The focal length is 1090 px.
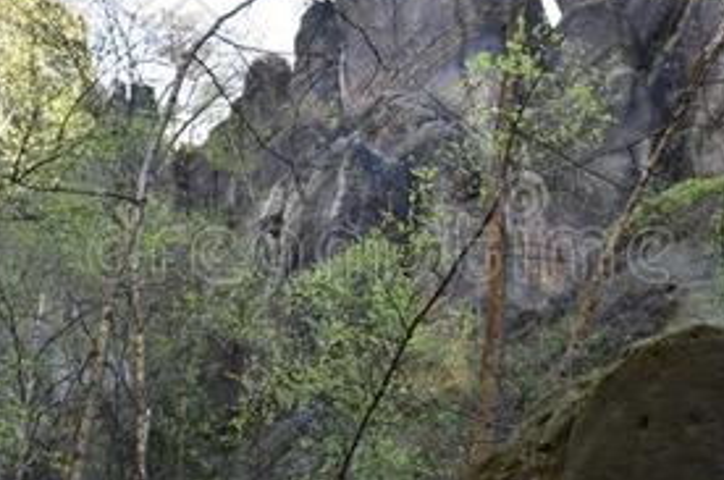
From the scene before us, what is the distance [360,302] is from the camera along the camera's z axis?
1493cm

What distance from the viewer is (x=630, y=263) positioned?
14.7 metres

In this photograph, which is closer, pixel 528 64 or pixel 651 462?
pixel 651 462

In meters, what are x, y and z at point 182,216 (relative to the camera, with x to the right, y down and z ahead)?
(-3.29, -0.43, 20.06)

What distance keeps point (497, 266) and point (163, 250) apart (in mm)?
8669

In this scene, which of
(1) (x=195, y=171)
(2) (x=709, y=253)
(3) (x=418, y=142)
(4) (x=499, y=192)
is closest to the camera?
(4) (x=499, y=192)

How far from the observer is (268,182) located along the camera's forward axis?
27518 mm

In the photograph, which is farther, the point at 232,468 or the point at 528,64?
the point at 232,468

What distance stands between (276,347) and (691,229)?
6.07 meters

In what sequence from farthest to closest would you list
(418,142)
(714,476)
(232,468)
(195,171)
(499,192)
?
(195,171) → (418,142) → (232,468) → (499,192) → (714,476)

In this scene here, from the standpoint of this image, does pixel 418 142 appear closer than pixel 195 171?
Yes

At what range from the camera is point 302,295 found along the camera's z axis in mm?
16054

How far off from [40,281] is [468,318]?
7008mm

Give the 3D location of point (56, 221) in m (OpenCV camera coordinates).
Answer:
(-2.75, -0.17, 9.88)

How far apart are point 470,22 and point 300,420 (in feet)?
45.1

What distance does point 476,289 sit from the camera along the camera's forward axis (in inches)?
682

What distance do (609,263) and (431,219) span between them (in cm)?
716

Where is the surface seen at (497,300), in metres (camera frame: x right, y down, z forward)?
(0.95, 0.42, 7.57)

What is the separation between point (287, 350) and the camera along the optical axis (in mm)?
17003

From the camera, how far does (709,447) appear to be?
105 inches

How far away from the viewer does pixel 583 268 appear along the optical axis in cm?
1708

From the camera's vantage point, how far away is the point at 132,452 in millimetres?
16943

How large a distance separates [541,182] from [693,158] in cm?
422
